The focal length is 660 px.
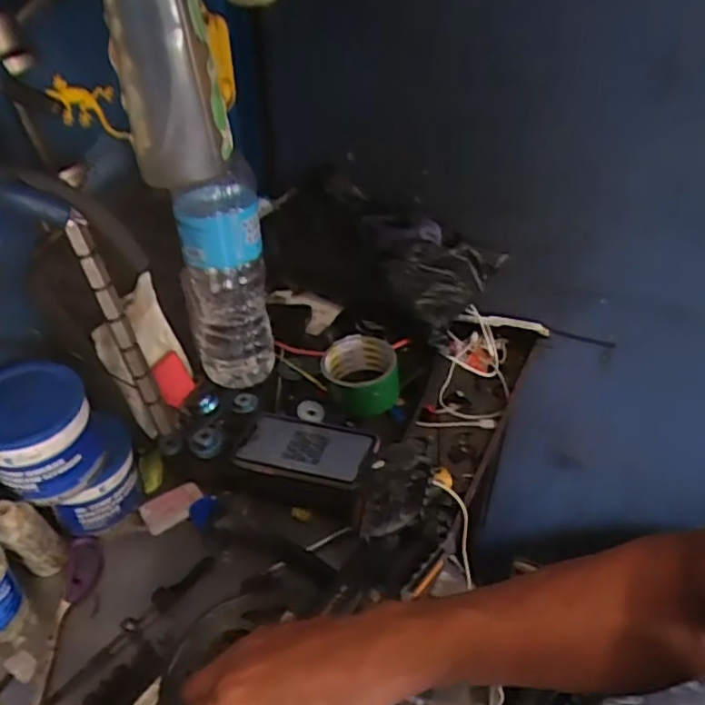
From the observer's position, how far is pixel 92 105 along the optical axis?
2.150 feet

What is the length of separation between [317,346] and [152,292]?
21.0cm

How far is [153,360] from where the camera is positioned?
0.778 metres

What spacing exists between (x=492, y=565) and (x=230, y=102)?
0.950 metres

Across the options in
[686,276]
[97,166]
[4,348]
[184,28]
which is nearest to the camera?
[184,28]

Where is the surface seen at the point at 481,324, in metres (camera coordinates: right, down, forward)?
(0.186, -0.040, 0.952)

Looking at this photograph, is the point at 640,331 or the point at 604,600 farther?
the point at 640,331

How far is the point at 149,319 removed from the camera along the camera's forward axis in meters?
0.752

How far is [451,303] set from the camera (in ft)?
2.705

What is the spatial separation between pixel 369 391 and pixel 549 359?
0.305 metres

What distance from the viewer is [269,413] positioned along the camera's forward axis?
2.501 feet

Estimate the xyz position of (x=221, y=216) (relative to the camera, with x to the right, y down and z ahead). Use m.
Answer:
(-0.135, -0.140, 0.682)

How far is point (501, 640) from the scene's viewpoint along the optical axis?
387mm

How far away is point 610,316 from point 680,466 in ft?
0.906

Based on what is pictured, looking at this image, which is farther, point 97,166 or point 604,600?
point 97,166

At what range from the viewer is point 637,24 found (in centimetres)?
49.7

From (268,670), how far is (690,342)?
74.2cm

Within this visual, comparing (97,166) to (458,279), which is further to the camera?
(458,279)

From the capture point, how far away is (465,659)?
38.1 cm

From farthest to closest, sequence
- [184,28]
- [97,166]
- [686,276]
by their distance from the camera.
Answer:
[686,276], [97,166], [184,28]

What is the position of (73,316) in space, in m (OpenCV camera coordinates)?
(-0.272, -0.035, 0.646)

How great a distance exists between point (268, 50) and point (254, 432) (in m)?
0.492

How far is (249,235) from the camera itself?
710 millimetres
